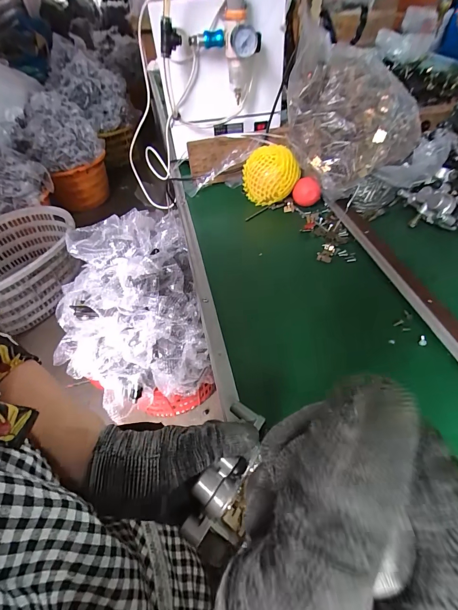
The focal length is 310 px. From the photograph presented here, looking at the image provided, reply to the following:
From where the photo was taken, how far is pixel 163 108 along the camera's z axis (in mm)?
1047

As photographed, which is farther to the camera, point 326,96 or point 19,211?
point 19,211

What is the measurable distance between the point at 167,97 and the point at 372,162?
0.402 meters

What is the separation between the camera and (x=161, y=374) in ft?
2.570

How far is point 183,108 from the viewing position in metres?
0.640

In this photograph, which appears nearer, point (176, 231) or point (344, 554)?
point (344, 554)

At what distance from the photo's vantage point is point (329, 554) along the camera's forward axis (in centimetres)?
6.4

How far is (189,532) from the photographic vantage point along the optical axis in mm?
231

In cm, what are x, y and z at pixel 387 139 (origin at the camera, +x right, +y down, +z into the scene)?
(26.3, -27.4, 51.5)

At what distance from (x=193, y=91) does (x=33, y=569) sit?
2.295 ft

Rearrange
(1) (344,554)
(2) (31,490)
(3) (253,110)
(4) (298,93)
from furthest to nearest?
(3) (253,110)
(4) (298,93)
(2) (31,490)
(1) (344,554)

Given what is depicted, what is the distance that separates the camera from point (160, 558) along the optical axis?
265mm

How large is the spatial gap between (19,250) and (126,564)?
1765 mm

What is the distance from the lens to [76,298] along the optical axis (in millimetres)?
719

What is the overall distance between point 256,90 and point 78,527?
678 millimetres

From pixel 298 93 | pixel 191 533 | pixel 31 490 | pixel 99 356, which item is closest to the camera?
pixel 31 490

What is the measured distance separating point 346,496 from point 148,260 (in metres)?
0.741

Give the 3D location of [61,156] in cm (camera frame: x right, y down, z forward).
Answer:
(-93.9, -83.7, 174.6)

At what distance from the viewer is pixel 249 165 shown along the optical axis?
0.556 metres

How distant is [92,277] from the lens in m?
0.852

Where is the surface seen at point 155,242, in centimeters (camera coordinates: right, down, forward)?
(-19.4, -16.5, 82.1)

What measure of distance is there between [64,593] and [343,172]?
0.591 meters

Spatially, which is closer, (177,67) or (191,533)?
(191,533)
